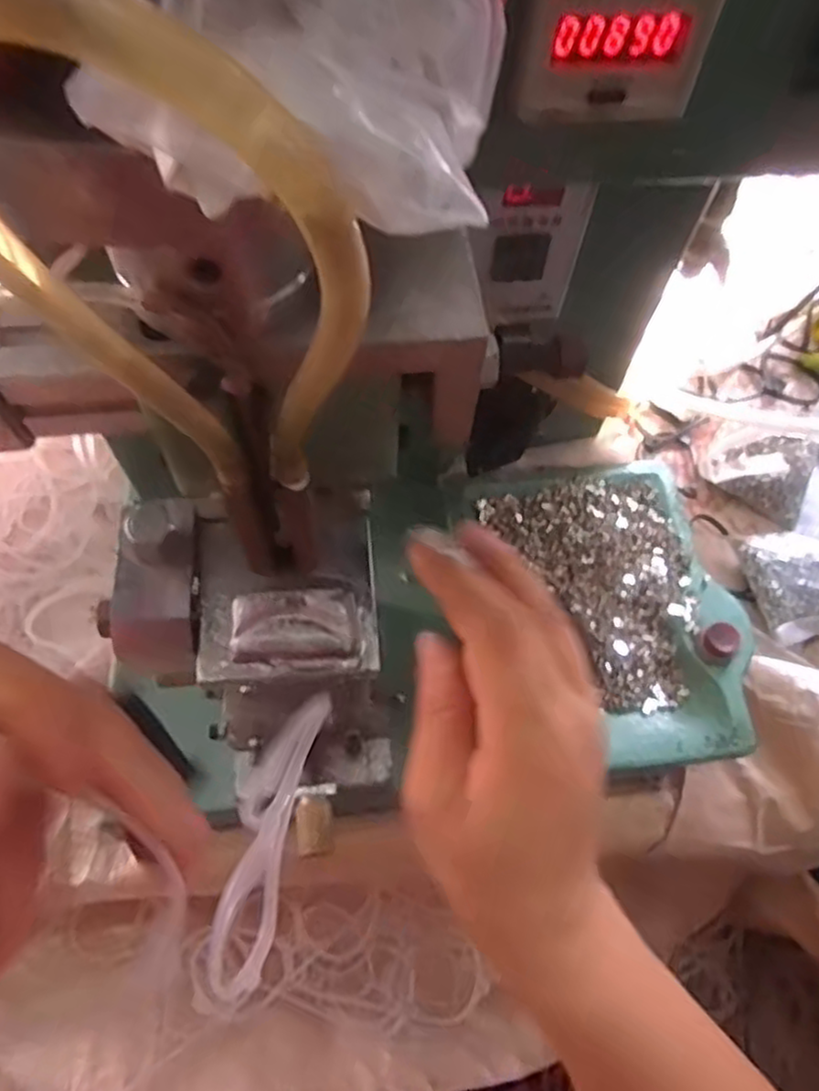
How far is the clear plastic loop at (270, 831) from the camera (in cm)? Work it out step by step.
Edge pixels: (301, 705), (226, 1007)
Actual size ≈ 13.9 cm
Apparent size = √((301 − 226)² + (1007 − 705)²) = 311 px
Focal length ≈ 720 px
Depth = focal length × actual size ÷ apparent size = 720 × 13.9 ÷ 311 = 32.2 cm
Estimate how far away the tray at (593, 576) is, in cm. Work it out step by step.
Edge pixels: (554, 470), (715, 760)
Actual size ≈ 20.9 cm
Apparent size = √((715 − 554)² + (760 − 470)²) = 332 px
Depth = focal length × actual size ÷ apparent size = 720 × 20.9 ÷ 332 = 45.3 cm
